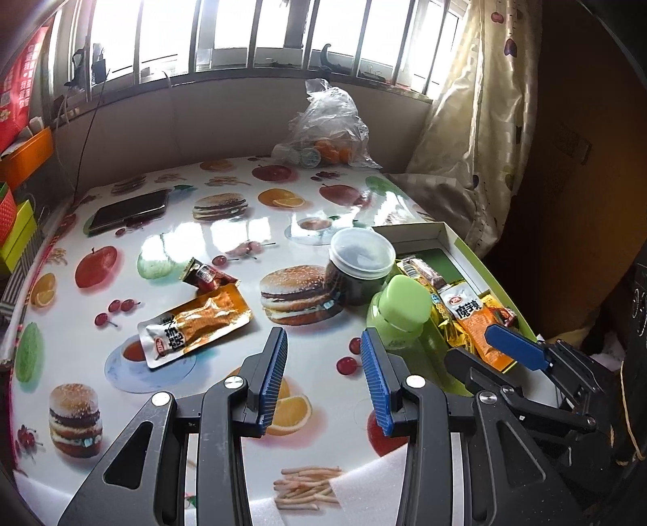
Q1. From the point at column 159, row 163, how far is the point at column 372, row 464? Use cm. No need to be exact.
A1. 67

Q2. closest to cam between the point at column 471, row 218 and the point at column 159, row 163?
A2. point at column 159, row 163

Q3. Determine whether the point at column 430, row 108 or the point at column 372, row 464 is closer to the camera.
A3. point at column 372, row 464

